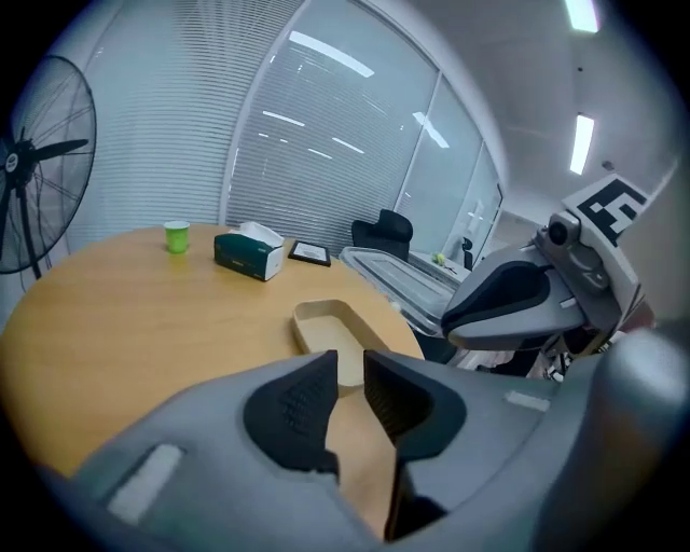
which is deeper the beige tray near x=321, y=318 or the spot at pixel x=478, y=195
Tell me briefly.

The spot at pixel x=478, y=195 is the farther one.

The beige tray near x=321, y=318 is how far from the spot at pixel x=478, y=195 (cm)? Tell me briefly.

~271.8cm

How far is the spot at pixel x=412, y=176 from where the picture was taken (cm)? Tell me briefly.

110.4cm or so.

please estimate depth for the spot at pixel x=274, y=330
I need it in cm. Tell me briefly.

25.5cm.

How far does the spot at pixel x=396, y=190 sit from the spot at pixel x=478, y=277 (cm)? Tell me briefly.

Estimated: 118.9cm.

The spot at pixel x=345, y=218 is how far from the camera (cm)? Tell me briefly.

Roughly 102.4cm.

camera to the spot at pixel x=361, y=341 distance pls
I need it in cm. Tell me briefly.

The depth is 28.5cm.

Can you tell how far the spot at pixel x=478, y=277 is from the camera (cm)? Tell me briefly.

12.1cm from the camera.

